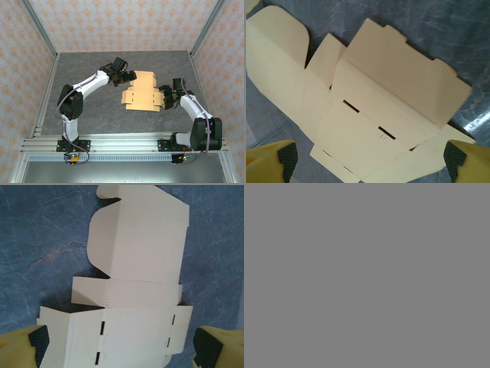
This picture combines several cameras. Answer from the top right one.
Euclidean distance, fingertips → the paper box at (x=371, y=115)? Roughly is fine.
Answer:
2 inches.
